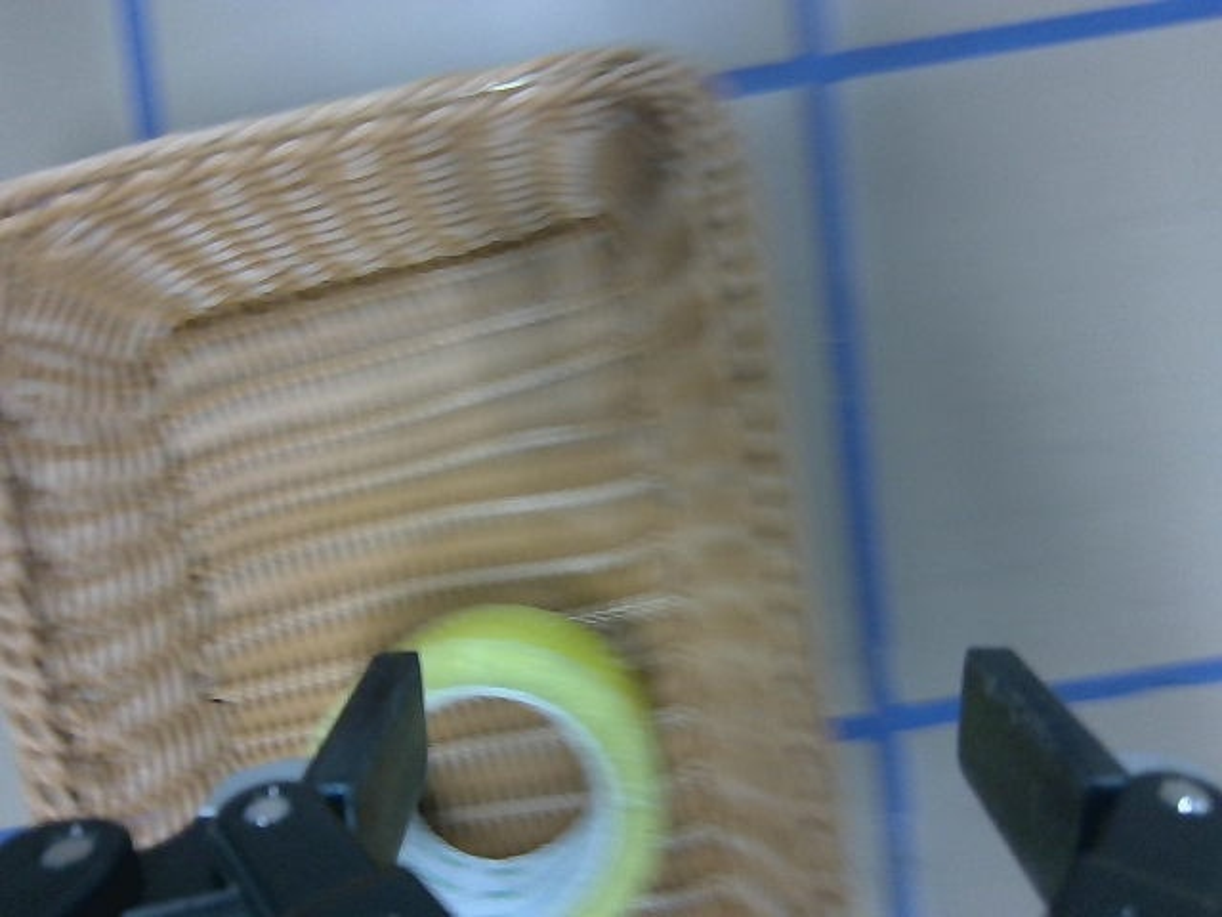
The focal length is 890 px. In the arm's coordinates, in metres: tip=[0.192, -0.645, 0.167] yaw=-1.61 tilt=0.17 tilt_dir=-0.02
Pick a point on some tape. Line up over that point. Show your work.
Tape: pixel (520, 654)
Spot straight below the gripper: (671, 548)
Offset right in the picture ≈ -0.051 m
Offset up in the picture ≈ -0.031 m
Picture right, in the arm's axes = (cos(yaw), sin(yaw)) = (cos(-1.61), sin(-1.61)) = (-0.039, -0.999)
Picture up, in the arm's axes = (-sin(yaw), cos(yaw)) = (0.999, -0.039)
Move = offset right · picture right + offset up · picture up = -0.051 · (-0.039, -0.999) + (-0.031) · (0.999, -0.039) = (-0.029, 0.052) m
New position = tip + move = (0.192, -0.645) + (-0.029, 0.052) = (0.163, -0.593) m
Distance to move = √((-0.029)² + 0.052²) = 0.060 m
Lined up to begin with (within 0.02 m)? 0.060 ≥ 0.02, so no
